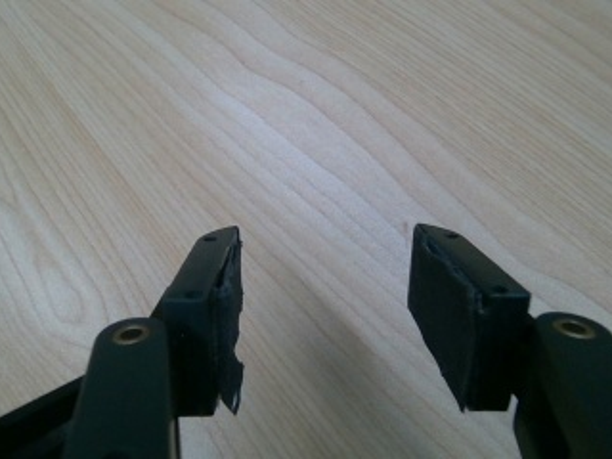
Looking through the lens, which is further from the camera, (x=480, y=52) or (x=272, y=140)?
(x=480, y=52)

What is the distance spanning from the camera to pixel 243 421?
0.12 meters

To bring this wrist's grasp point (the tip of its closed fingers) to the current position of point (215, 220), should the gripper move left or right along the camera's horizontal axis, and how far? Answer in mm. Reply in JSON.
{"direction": "left", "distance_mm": 38}

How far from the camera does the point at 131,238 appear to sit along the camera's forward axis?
0.475 ft

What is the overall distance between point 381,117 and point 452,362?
0.11m

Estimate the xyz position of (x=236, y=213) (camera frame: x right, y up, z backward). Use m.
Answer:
(-0.025, 0.006, -0.150)

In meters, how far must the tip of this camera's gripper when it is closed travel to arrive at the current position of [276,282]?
0.03

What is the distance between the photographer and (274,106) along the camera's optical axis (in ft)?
0.56

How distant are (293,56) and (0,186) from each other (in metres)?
0.13

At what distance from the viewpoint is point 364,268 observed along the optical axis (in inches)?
5.64

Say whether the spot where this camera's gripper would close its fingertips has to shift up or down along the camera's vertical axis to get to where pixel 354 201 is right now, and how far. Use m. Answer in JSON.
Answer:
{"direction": "up", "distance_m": 0.019}

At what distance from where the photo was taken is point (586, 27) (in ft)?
0.63

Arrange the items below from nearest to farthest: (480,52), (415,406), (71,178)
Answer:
(415,406) → (71,178) → (480,52)

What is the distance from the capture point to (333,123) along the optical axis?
6.57 inches

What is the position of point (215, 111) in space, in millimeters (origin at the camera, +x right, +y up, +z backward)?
(-37, 48, -167)

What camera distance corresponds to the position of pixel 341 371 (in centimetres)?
13.0

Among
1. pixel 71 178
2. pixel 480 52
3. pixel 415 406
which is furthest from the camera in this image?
pixel 480 52

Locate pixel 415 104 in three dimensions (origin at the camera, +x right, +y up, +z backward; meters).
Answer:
(0.045, 0.051, -0.172)

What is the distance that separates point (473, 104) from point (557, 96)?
37mm

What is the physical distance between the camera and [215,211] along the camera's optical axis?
0.492 ft

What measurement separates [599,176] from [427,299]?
0.12 m

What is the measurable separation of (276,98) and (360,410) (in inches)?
4.77

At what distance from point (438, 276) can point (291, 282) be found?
65 millimetres

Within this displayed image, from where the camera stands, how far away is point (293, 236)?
14.7 centimetres

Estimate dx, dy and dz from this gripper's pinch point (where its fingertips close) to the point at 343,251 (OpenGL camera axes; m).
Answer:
(0.008, 0.001, -0.033)

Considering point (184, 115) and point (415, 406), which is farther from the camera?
point (184, 115)

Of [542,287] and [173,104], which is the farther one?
[173,104]
